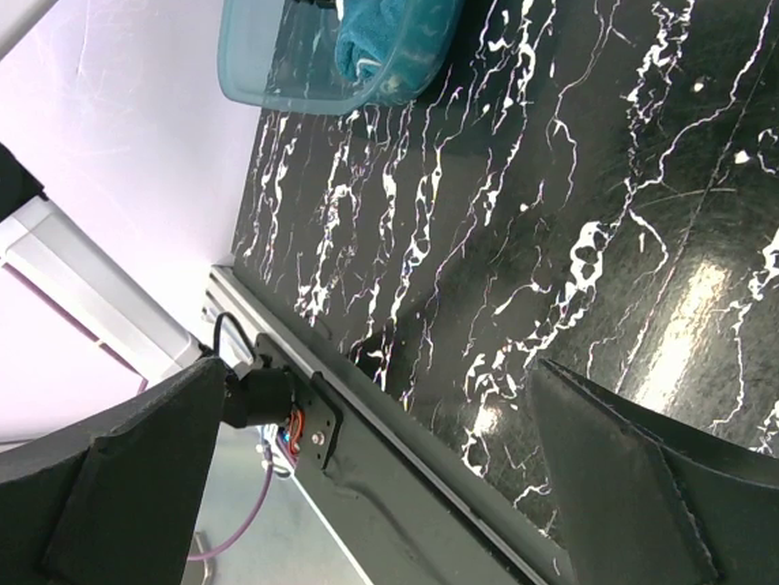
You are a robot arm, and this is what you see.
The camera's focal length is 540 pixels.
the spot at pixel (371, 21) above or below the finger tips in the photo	above
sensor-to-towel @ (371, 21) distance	418 mm
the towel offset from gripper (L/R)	left: 5 mm
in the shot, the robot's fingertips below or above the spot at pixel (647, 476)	above
